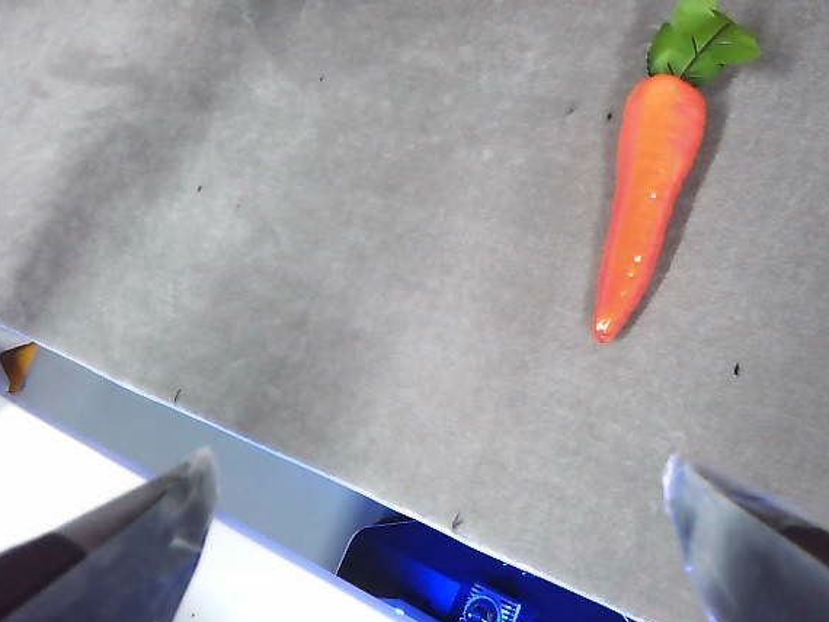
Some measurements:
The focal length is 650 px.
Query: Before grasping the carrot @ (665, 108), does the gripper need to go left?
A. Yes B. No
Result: B
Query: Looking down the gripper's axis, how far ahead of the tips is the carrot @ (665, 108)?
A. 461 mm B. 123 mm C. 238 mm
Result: C
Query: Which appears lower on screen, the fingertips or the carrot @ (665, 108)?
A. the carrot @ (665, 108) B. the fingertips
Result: B
